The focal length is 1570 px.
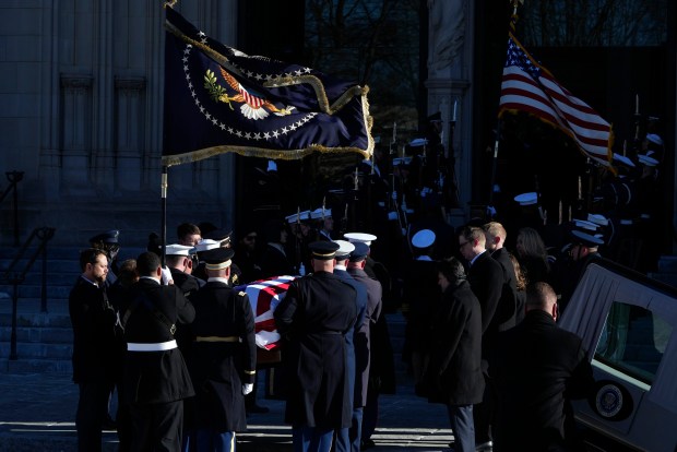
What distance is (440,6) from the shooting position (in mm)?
21016

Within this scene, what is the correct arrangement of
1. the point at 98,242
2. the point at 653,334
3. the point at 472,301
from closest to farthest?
the point at 653,334 < the point at 472,301 < the point at 98,242

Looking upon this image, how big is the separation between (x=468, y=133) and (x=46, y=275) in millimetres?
5917

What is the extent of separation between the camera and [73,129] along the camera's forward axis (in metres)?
21.3

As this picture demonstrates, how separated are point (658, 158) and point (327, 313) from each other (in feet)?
27.1

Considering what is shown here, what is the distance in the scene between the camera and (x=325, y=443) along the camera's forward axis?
1187 cm

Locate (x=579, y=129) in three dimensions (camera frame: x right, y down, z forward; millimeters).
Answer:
(2552, -1024, 16672)

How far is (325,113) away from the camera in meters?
13.2

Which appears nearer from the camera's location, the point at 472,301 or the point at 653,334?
the point at 653,334

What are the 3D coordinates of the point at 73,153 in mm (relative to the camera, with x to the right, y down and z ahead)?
(-3585, -983, 21297)

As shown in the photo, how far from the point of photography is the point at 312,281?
11734 mm

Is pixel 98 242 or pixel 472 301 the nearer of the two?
pixel 472 301

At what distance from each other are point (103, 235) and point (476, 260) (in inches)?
145

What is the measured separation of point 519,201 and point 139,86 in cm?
662

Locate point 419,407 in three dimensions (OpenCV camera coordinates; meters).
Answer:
(0.78, 1.74, 15.09)

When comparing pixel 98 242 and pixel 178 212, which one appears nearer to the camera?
pixel 98 242

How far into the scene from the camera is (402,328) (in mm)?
17766

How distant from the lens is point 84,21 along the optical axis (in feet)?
69.8

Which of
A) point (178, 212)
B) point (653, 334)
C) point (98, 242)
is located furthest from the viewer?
point (178, 212)

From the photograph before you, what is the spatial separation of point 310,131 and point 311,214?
4.38 m

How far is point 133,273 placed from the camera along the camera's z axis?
472 inches

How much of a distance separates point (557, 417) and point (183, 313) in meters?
3.19

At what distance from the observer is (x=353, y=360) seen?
1208cm
